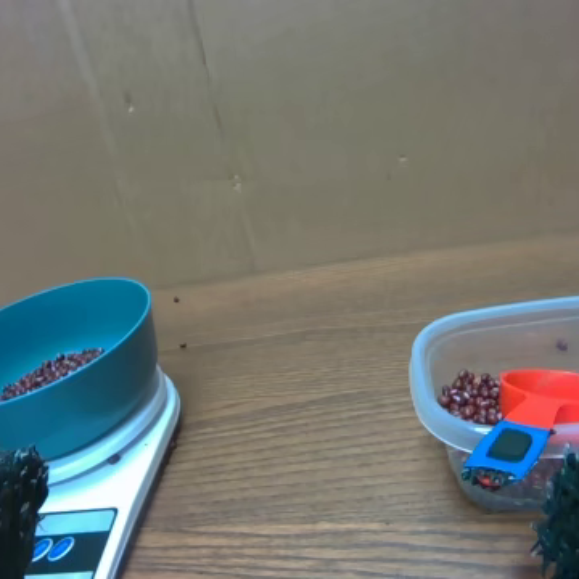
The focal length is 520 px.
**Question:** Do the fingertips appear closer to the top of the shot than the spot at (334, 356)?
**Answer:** no

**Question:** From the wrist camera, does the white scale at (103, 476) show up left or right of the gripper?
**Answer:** left

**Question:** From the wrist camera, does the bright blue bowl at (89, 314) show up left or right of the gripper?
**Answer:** left

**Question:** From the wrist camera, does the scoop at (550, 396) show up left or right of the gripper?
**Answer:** right

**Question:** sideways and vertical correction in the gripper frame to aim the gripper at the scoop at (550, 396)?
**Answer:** right: 13.1 cm; down: 9.6 cm

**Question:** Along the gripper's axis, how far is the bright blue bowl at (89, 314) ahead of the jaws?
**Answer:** around 32.4 cm

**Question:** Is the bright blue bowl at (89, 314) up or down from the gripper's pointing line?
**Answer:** down

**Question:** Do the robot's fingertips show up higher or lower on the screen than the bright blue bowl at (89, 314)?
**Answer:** lower

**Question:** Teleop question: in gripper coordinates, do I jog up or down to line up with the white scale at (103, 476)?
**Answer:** down

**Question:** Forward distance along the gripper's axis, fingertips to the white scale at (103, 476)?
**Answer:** around 18.7 cm

